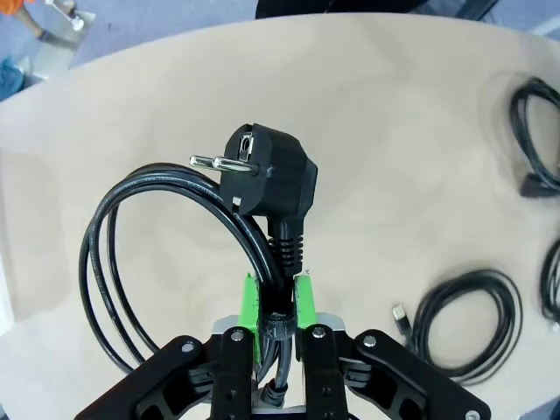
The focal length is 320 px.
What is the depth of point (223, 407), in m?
0.07
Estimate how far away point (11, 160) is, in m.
0.32
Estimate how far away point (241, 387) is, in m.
0.08
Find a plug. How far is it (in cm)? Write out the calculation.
Position in the image: (269, 175)
Opposite edges: (244, 215), (310, 160)
Size in the image = sqrt((310 - 244)^2 + (215 - 160)^2) = 86 px
Real size: about 3.7 cm
Distance = focal length * real size / size in the image = 320 * 3.7 / 86 = 13.8 cm
